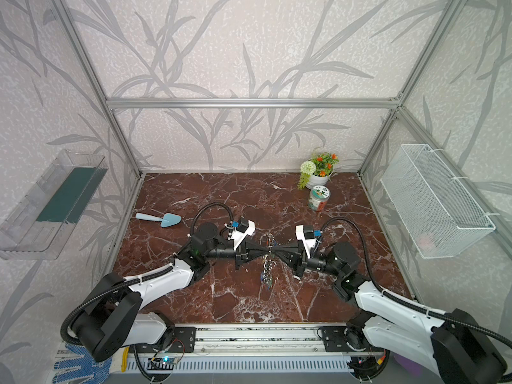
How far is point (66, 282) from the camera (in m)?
0.775
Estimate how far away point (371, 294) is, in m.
0.571
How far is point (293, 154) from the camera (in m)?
1.214
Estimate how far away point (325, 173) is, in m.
1.064
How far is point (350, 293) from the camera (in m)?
0.611
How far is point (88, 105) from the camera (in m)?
0.896
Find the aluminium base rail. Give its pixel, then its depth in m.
(312, 349), 0.746 m
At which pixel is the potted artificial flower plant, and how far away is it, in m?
(317, 171), 1.062 m
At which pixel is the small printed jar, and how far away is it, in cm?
(319, 195), 103.5 cm
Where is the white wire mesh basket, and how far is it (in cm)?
(435, 222), 79.8 cm
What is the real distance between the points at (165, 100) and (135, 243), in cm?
60.0
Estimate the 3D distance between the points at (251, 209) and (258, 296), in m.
0.385
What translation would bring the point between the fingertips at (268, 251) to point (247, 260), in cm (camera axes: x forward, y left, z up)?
-0.8, 6.1, -2.7
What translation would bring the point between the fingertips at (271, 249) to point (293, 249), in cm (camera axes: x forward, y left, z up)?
-3.2, -6.0, 0.9
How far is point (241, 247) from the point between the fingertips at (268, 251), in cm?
9.1
